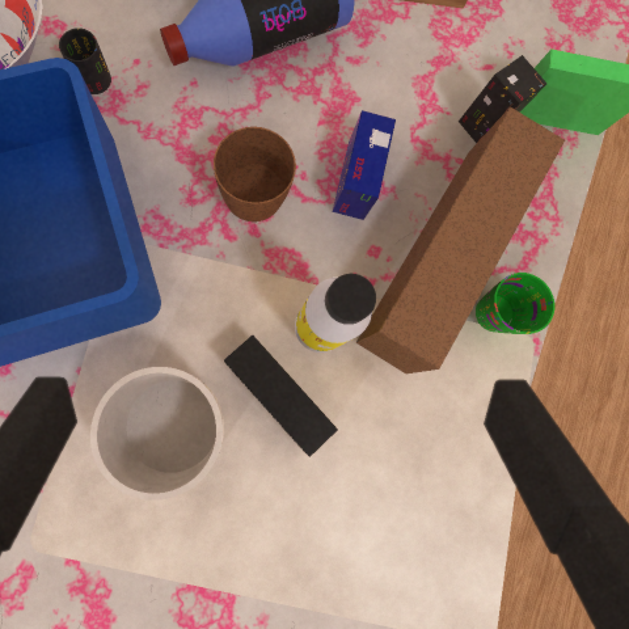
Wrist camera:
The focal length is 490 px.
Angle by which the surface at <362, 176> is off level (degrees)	0°
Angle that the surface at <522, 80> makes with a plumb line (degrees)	90°
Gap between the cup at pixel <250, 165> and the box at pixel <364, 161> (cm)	4 centimeters
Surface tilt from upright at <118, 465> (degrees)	1°
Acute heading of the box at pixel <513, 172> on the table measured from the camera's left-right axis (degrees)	59°
